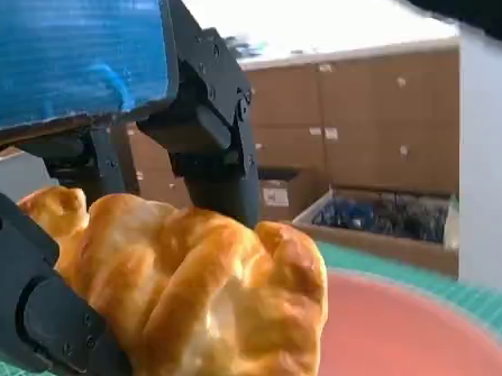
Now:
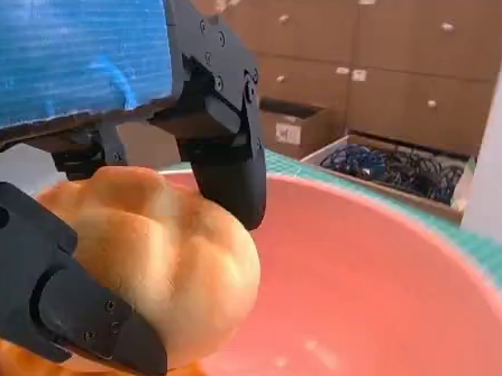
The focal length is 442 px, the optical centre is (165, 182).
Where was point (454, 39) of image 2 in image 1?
[409, 91]
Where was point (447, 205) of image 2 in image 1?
[440, 245]
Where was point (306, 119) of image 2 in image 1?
[290, 181]
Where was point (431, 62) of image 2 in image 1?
[395, 113]
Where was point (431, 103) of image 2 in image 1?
[403, 150]
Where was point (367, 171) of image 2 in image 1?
[358, 222]
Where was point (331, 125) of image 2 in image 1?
[315, 183]
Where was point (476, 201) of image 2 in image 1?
[466, 241]
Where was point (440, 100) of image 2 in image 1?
[410, 146]
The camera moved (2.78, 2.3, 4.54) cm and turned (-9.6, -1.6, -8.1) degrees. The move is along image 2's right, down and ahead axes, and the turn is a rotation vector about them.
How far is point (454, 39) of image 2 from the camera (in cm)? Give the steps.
Same point in image 1: (409, 91)
Lens distortion: small
Without the rotation = (409, 91) rotated by (9.6, 1.6, 8.1) degrees = (453, 48)
Shift in y = 48 - 39 = 9 px, too small to triangulate
Depth by eye ~ 162.6 cm
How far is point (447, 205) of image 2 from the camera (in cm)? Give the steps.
Same point in image 1: (440, 245)
Lens distortion: small
Without the rotation = (440, 245) rotated by (9.6, 1.6, 8.1) degrees = (446, 210)
Shift in y = 210 - 205 = 5 px, too small to triangulate
Depth by eye ~ 145.1 cm
